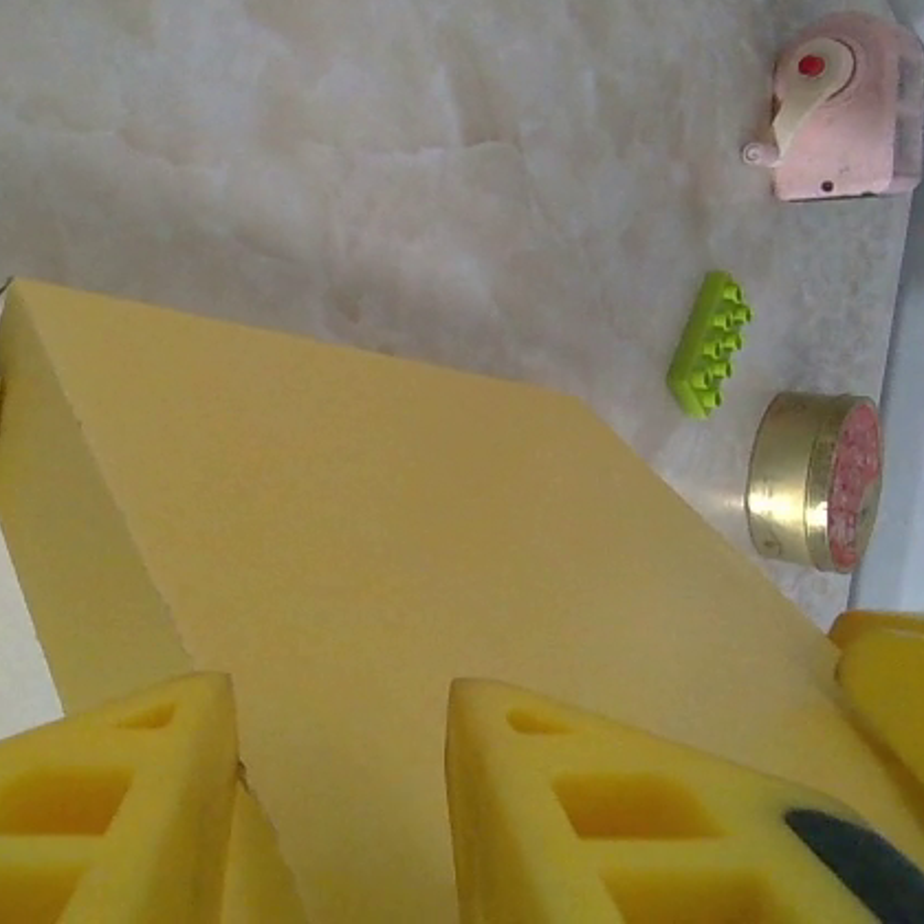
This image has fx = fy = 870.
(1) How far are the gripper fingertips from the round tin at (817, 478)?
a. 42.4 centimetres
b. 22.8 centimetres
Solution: a
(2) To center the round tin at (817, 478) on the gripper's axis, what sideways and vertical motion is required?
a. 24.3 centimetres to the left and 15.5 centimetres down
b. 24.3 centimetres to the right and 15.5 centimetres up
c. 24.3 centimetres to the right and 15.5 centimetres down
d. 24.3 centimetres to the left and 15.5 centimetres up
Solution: c
